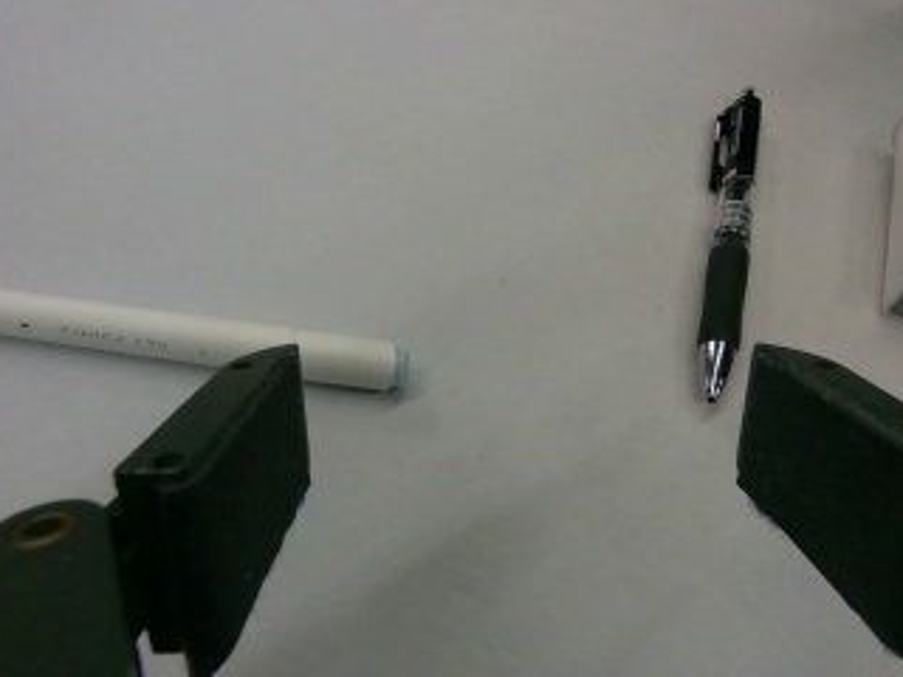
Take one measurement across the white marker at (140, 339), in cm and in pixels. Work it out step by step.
Physical span ≈ 1.3 cm
Endpoints: (138, 358), (145, 307)
Span in pixels = √((145 − 138)² + (358 − 307)²) = 51 px
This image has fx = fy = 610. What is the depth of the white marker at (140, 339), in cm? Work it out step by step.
Depth = focal length × physical span / span in pixels = 610 × 1.3 / 51 = 15.5 cm
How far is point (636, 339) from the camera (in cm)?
17.5
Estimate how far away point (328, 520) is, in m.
0.14
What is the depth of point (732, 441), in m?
0.16
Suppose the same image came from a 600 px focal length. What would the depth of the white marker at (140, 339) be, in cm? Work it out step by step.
Depth = focal length × physical span / span in pixels = 600 × 1.3 / 51 = 15.3 cm
